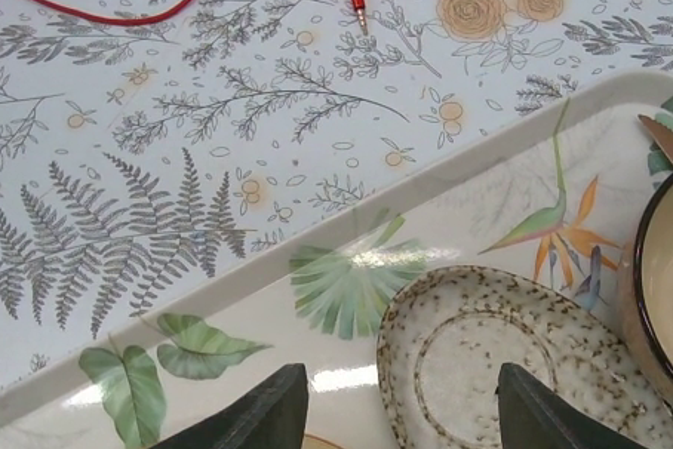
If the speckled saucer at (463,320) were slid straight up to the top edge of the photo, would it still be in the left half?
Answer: no
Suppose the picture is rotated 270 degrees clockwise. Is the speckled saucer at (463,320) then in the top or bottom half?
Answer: top
